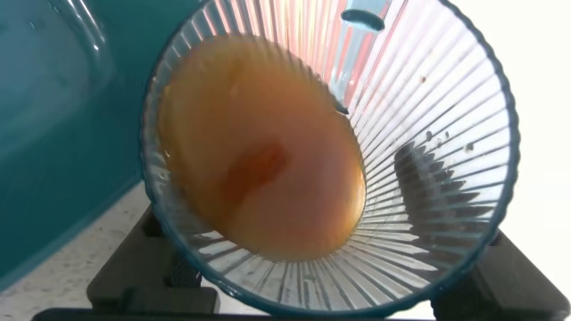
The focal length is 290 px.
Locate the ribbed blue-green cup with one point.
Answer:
(428, 134)

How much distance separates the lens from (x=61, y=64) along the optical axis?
0.174 metres

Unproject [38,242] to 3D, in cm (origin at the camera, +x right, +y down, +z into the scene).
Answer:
(-10.4, 3.4, 12.2)

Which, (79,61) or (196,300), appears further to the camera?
(79,61)

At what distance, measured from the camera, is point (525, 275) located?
0.229ft

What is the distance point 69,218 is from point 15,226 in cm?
2.6

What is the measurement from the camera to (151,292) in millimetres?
66

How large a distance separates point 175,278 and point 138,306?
0.011 m

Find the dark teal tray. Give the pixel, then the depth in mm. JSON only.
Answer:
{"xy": [53, 134], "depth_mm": 170}

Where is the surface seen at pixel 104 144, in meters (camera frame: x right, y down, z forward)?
(-0.101, -0.011, 0.163)

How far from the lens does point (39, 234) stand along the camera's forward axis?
0.125 m

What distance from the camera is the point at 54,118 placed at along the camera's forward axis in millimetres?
173

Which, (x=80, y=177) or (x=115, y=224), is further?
(x=115, y=224)

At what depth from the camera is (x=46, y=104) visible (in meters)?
0.171

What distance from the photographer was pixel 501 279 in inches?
2.73

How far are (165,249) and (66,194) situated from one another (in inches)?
3.93

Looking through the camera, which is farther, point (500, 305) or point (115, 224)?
point (115, 224)

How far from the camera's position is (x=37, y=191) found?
146 millimetres

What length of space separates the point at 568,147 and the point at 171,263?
0.375 metres
